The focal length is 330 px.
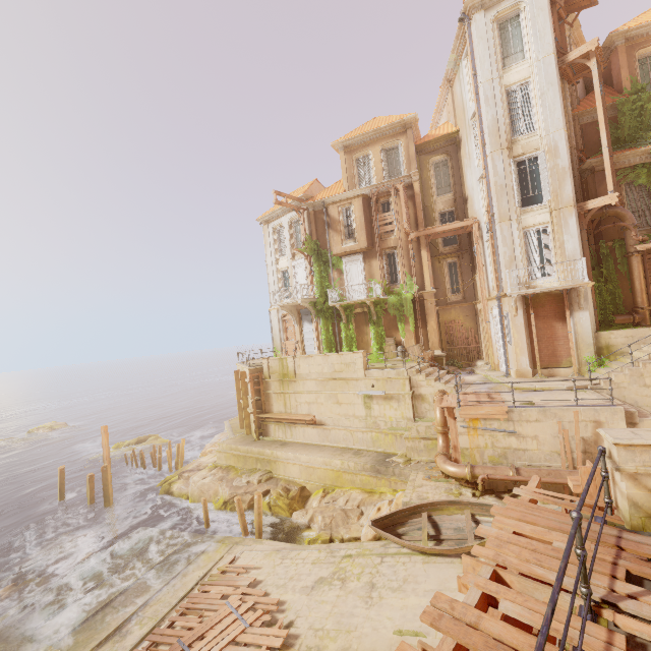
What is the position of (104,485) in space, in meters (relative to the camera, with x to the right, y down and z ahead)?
(-14.67, 10.62, 21.58)

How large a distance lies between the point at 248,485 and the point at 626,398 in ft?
63.5

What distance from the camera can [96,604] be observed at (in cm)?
1318

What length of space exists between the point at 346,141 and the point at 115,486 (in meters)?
33.5

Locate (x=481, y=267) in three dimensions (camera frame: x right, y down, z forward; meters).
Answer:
(9.88, -3.70, 20.59)

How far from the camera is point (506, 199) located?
1739 centimetres

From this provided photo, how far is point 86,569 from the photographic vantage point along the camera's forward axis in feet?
51.5

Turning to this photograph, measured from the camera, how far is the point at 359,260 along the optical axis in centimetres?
2475

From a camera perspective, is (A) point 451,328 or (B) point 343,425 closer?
(B) point 343,425

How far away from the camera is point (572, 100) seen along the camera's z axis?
19.6 m

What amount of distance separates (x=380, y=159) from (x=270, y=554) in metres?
25.2

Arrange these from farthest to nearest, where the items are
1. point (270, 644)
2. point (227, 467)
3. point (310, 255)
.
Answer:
point (310, 255)
point (227, 467)
point (270, 644)

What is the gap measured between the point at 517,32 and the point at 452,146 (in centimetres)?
684

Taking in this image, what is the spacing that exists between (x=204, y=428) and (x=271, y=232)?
92.9 feet

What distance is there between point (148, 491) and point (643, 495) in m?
29.9

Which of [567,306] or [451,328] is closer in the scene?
[567,306]

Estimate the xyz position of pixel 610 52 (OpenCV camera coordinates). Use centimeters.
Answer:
(1723, -1649, 1966)

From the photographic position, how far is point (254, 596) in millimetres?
11500

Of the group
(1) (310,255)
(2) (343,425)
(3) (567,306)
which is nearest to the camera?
(3) (567,306)

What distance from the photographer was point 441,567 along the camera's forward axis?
10648 millimetres

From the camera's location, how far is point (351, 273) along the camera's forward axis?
25.1 m

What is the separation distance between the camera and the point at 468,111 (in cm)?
2072

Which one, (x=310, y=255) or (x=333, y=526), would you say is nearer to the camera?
(x=333, y=526)
